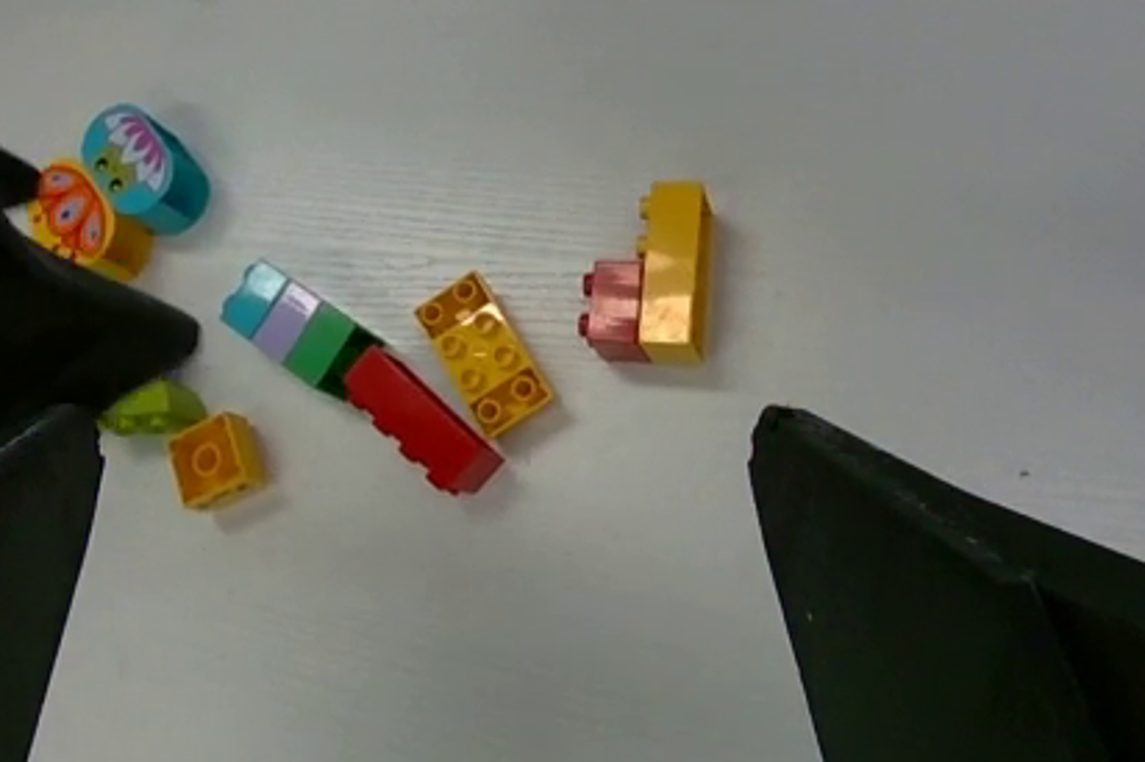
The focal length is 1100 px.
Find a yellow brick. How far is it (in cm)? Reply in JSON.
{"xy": [679, 212], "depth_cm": 40.5}
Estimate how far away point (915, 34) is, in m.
0.425
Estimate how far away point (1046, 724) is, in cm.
7.7
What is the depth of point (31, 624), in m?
0.127
